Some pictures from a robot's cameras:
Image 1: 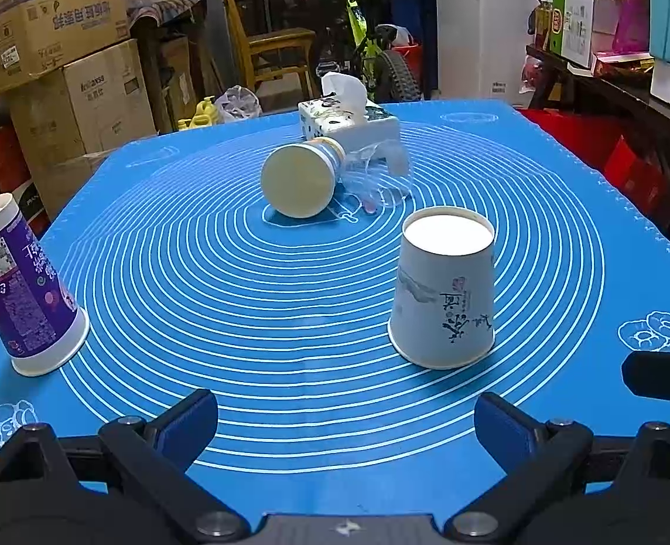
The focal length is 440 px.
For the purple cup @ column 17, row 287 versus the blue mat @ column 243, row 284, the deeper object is the blue mat.
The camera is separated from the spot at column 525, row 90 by 131.8 centimeters.
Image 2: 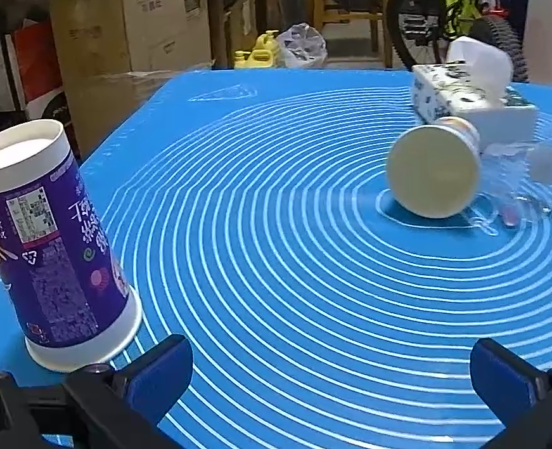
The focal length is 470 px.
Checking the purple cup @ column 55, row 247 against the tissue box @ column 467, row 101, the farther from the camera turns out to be the tissue box.
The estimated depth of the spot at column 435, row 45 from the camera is 125.5 centimeters.
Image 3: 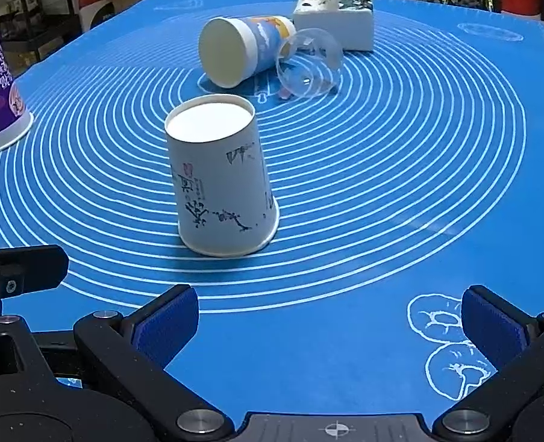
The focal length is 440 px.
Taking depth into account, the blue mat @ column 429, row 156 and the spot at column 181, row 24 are 43.2 centimeters apart.
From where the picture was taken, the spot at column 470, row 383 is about 19.5 centimeters away.
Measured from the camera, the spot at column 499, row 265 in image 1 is 32.8 centimeters away.
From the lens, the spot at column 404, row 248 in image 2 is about 31.4 centimeters away.
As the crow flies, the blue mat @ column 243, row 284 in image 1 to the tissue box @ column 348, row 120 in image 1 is 24.1 centimeters.
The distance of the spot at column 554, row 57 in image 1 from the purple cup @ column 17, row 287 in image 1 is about 132.1 centimeters.
